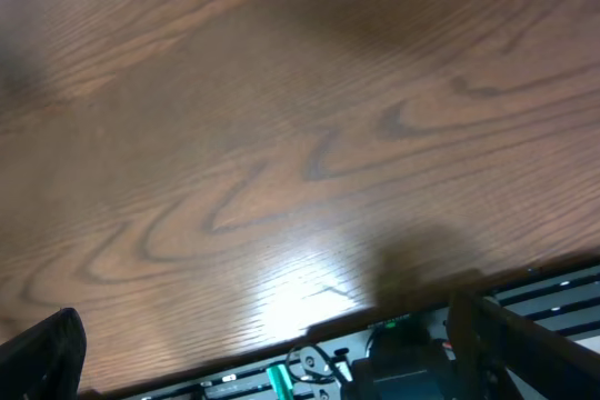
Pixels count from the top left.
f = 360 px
Query: how much further forward from the gripper tips to the arm base hardware @ (403,361)
Roughly is fine.
Result: Close to 0.11 meters.
Query: On which side, left or right, of the fingers is the arm base hardware @ (403,361)?
Result: Right.
